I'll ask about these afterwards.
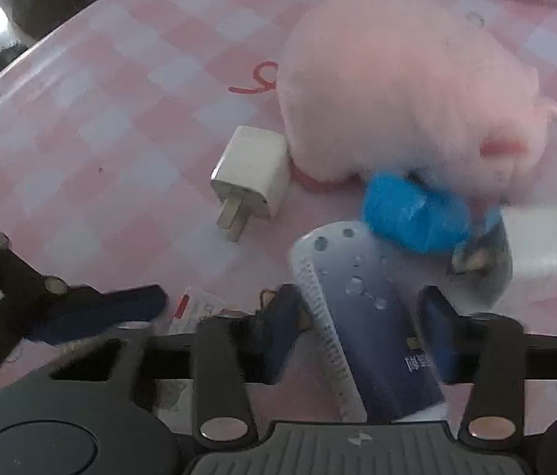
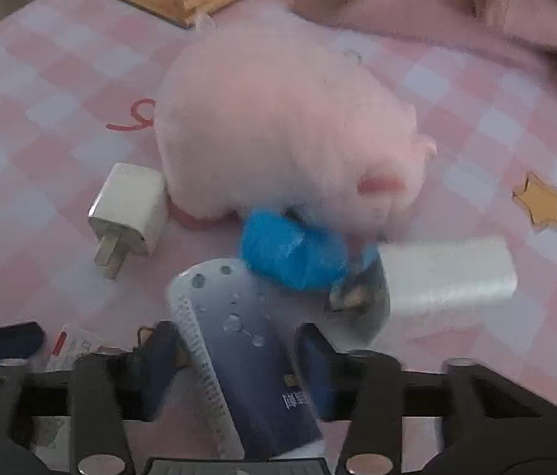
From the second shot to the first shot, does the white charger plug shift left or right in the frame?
right
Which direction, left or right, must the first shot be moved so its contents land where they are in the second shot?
left
